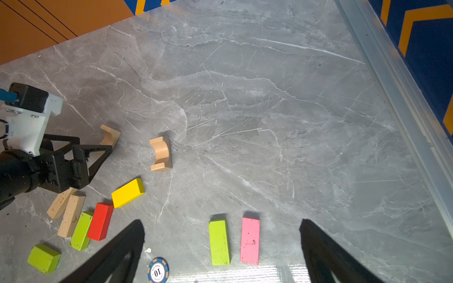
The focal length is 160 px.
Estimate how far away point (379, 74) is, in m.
0.30
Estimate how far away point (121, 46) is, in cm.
45.2
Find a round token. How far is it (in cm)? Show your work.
Position in the image: (157, 271)
Endpoints: (148, 269), (169, 269)
Size in pixels = 169 - 148 = 21 px
Physical size ≈ 3.8 cm
Distance = focal length · physical size / size in pixels = 160 · 3.8 / 21 = 29.0 cm
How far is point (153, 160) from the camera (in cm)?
34.0
